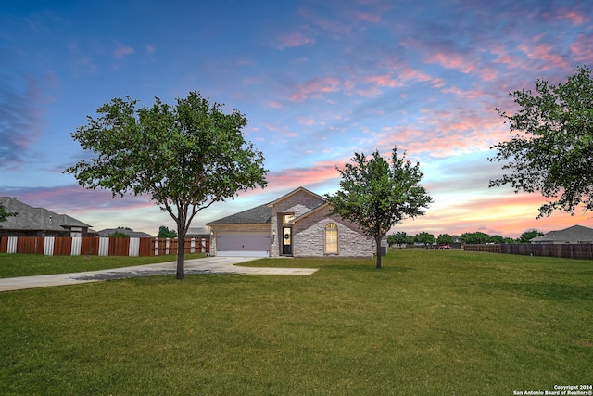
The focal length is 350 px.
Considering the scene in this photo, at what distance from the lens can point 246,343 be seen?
7.69m

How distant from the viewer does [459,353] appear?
23.6 ft

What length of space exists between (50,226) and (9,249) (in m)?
11.3

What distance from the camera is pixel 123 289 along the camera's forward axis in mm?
13289

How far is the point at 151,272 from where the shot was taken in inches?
790

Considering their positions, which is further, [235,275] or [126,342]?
[235,275]

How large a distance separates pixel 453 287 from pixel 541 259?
3144 cm

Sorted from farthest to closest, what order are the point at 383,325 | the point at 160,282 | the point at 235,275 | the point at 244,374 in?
the point at 235,275 → the point at 160,282 → the point at 383,325 → the point at 244,374

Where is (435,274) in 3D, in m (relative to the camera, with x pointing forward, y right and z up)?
(20.06, 7.91, -4.36)

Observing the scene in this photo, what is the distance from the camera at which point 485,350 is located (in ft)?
24.5

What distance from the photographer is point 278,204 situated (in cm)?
3519

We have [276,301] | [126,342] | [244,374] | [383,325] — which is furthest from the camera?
[276,301]

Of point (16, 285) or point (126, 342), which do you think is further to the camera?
point (16, 285)

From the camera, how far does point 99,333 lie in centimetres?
809

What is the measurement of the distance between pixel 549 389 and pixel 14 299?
543 inches

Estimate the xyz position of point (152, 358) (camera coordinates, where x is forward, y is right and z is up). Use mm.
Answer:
(6793, -2767, -3078)

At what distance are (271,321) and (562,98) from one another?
16.5m

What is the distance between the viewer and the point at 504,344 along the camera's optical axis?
25.7ft

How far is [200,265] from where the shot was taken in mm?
24938

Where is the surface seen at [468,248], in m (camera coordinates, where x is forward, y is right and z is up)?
(79.06, 38.41, -11.18)

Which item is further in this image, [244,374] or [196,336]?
[196,336]

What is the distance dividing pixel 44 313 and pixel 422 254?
4271 cm

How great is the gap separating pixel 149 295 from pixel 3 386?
273 inches
